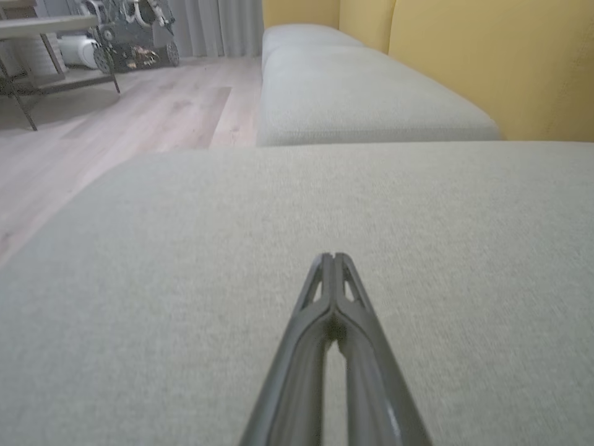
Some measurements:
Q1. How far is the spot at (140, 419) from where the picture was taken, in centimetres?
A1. Looks like 17.3 centimetres.

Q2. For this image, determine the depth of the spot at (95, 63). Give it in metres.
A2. I'd estimate 2.783 metres.

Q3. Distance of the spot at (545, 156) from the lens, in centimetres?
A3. The depth is 39.5 centimetres.

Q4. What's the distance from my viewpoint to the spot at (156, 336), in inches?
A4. About 8.3 inches.

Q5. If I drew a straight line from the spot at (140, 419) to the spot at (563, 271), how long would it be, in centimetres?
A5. Close to 32.2 centimetres.

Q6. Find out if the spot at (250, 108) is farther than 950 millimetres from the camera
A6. yes

